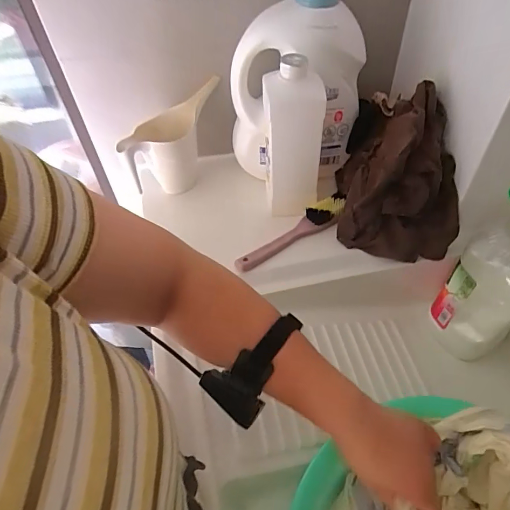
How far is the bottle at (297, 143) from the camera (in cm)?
58.0
